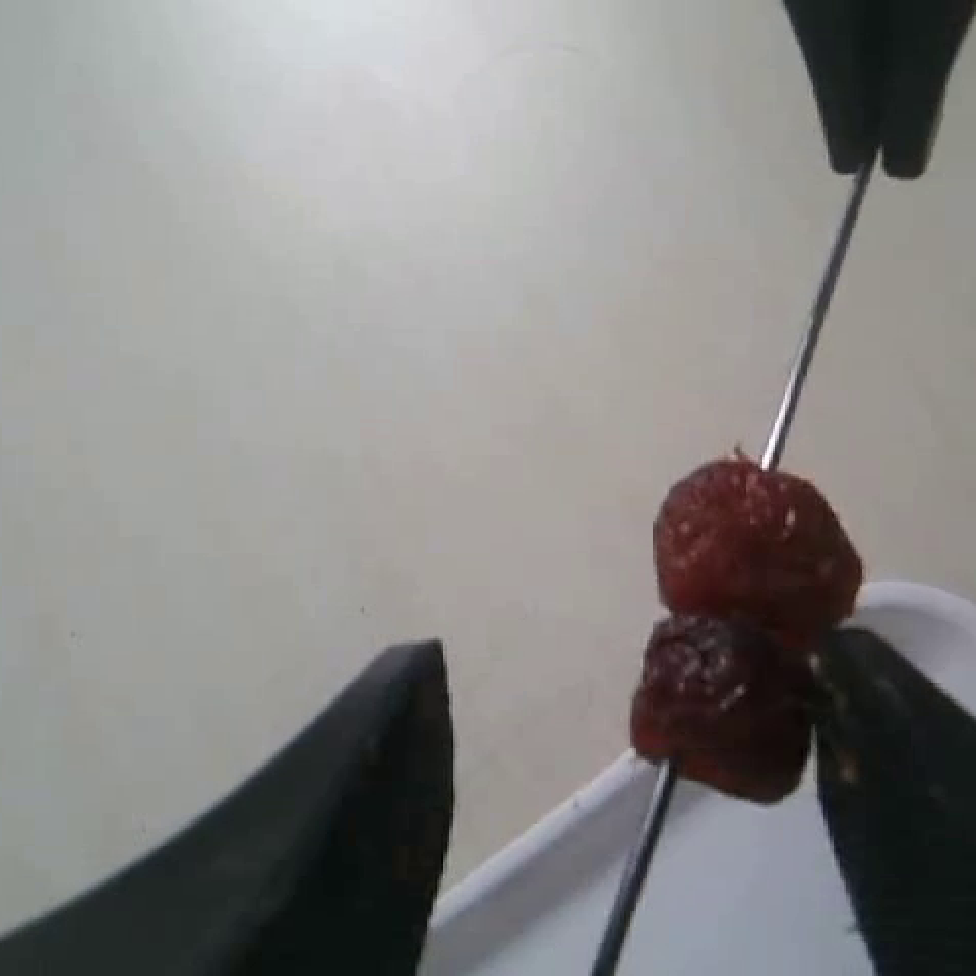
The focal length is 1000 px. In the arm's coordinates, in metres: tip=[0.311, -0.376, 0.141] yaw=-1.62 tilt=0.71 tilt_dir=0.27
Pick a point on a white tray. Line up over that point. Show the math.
White tray: pixel (745, 895)
Going straight down, the gripper lands at: (630, 709)
Error right in the image ≈ -0.011 m (measured in the arm's xy plane; from this camera angle, the point appears right of the landing spot)
Error up in the image ≈ -0.038 m
Image right, in the arm's axes = (cos(yaw), sin(yaw)) = (cos(-1.62), sin(-1.62)) = (-0.049, -0.999)
Image up, in the arm's axes = (-sin(yaw), cos(yaw)) = (0.999, -0.049)
Move = error right × image right + error up × image up = -0.011 × (-0.049, -0.999) + (-0.038) × (0.999, -0.049) = (-0.037, 0.013) m
Goal = tip + move = (0.311, -0.376) + (-0.037, 0.013) = (0.274, -0.363) m
Distance to move = √((-0.037)² + 0.013²) = 0.039 m
Already lined up (within 0.02 m)? 0.039 ≥ 0.02, so no
